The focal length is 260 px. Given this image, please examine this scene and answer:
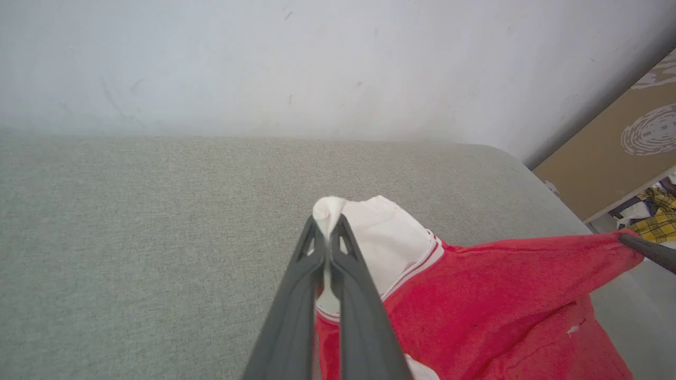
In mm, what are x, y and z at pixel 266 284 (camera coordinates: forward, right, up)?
(215, -57, -84)

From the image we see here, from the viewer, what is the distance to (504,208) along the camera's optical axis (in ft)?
1.35

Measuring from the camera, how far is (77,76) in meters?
0.34

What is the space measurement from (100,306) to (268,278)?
0.378ft

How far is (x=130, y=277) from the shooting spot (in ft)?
0.62

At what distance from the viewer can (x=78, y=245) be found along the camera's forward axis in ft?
0.64

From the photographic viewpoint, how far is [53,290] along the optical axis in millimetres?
171

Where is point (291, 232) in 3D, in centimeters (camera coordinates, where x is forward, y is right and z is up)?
(25.8, -4.4, -4.9)

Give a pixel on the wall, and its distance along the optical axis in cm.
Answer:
[317, 64], 43.9 cm

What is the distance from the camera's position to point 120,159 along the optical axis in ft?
0.89

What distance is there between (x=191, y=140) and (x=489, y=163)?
0.54 meters

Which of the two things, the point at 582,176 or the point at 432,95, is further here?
the point at 582,176

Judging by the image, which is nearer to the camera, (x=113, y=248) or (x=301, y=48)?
(x=113, y=248)

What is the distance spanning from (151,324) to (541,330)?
1.150ft

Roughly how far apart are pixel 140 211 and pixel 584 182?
121.5 cm

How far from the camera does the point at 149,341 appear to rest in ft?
0.55

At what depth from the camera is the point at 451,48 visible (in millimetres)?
504

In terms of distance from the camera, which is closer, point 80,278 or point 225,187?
point 80,278
